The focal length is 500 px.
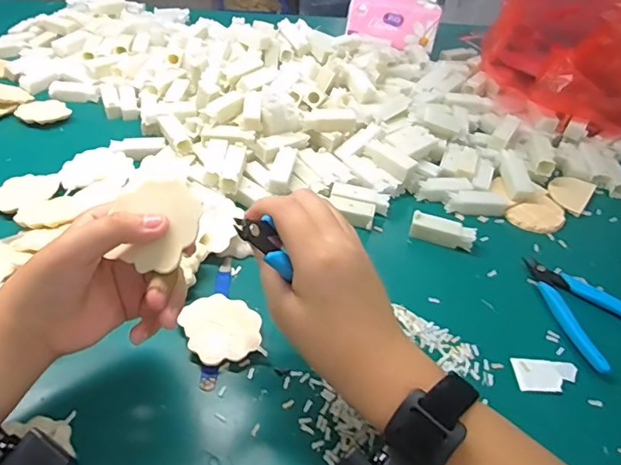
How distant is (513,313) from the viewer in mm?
454

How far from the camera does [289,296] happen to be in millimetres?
319

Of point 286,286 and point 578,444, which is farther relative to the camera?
point 578,444

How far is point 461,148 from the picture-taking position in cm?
61.1

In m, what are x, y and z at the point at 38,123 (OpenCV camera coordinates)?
(-0.331, -0.133, 0.579)

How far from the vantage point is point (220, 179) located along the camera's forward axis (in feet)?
1.626

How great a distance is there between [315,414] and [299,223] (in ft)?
0.472

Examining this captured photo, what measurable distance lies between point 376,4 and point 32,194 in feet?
1.912

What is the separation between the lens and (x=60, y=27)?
73.0 cm

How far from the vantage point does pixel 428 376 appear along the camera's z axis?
0.308 metres

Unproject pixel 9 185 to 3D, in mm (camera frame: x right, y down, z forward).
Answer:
(-306, -47, 487)

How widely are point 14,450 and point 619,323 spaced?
46.6cm

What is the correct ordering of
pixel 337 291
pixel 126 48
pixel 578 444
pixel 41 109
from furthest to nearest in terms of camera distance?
pixel 126 48 → pixel 41 109 → pixel 578 444 → pixel 337 291

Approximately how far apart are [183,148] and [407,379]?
0.351m

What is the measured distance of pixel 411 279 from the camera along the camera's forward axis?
471 mm

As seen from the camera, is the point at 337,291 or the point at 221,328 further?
the point at 221,328

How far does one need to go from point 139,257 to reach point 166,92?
37.5 cm

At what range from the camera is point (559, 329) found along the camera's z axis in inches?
17.43

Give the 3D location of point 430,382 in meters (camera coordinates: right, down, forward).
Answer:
(0.069, 0.087, 0.304)

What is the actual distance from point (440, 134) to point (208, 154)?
283mm

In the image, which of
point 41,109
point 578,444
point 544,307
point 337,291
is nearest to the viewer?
point 337,291

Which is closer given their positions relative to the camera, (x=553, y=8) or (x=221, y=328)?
(x=221, y=328)

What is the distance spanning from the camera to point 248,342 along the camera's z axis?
15.26 inches
